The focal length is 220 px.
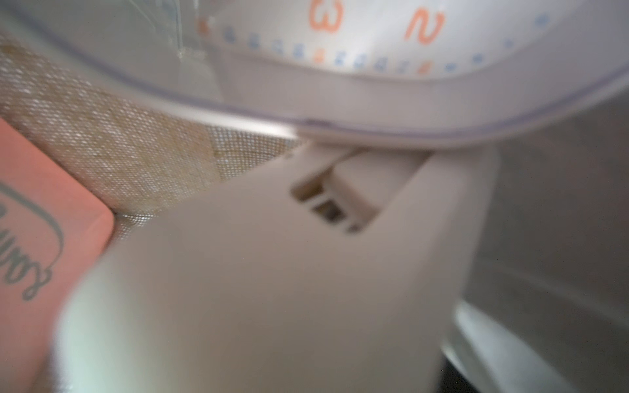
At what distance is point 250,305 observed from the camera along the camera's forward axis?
4.2cm

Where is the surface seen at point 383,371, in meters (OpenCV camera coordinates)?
(0.013, 0.030, 0.040)

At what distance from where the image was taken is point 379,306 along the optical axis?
0.043 metres

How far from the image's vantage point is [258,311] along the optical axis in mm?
41

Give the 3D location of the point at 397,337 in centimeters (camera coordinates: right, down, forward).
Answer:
(1.7, 2.7, 4.3)

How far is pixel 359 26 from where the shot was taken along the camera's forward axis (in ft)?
0.177

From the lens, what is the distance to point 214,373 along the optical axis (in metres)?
0.037

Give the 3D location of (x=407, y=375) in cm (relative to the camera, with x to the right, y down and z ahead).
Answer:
(1.8, 3.3, 4.3)

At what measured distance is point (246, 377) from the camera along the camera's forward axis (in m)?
0.037

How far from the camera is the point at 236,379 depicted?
37 mm

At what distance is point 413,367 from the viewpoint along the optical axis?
0.144ft

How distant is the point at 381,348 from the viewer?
0.135ft
